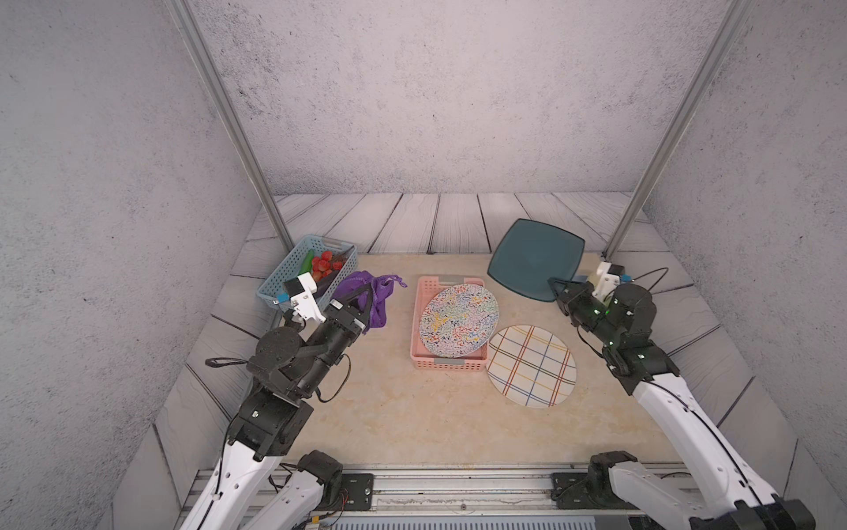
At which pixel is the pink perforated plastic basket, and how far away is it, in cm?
(422, 355), 96.9 cm
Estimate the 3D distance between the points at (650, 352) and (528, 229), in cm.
38.3
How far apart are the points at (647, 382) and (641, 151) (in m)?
0.759
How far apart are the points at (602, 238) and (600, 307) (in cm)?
69.9
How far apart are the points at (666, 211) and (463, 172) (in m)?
0.608
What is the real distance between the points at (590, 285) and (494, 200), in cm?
53.6
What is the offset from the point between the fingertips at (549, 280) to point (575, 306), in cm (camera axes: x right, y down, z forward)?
1.9, 5.2, -8.8
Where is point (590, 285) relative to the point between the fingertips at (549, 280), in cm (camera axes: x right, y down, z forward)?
4.2, 1.1, -10.4
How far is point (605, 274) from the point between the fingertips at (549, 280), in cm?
11.3
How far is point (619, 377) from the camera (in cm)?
55.0
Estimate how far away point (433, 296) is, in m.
1.090
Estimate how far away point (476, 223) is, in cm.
116.5
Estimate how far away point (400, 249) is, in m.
1.277
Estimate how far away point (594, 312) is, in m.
0.634
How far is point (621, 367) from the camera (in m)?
0.545
